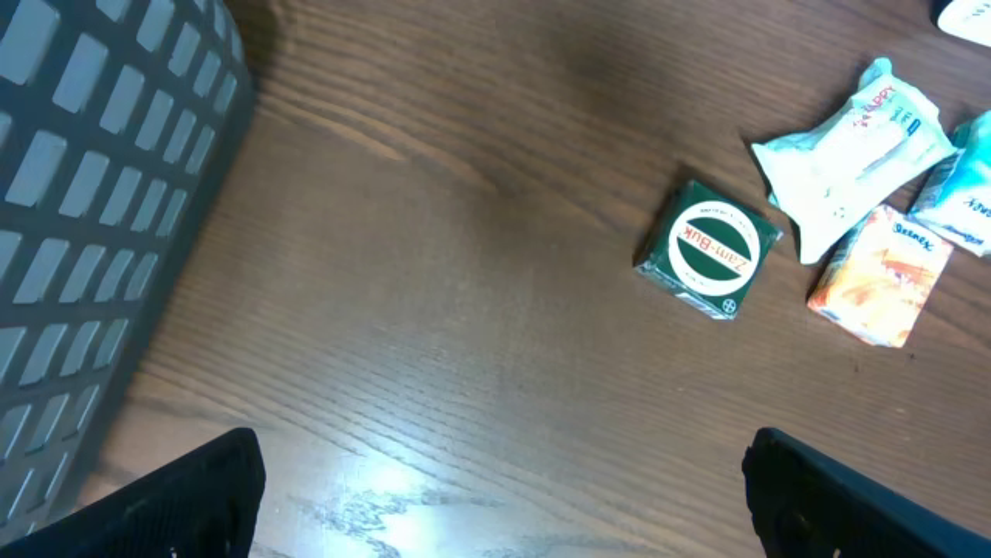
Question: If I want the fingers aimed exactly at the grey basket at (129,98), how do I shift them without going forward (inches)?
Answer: left by 5.7 inches and up by 2.0 inches

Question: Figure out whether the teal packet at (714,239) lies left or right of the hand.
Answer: right

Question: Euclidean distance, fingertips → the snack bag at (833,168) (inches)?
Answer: 12.1 inches

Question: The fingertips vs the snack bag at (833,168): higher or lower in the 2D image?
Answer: lower

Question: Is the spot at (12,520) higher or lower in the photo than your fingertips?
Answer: lower

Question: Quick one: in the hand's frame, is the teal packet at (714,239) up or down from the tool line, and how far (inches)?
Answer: down by 1.4 inches

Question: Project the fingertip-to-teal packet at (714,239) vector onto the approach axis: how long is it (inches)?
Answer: 8.1 inches

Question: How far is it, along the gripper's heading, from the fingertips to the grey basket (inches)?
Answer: 5.4 inches

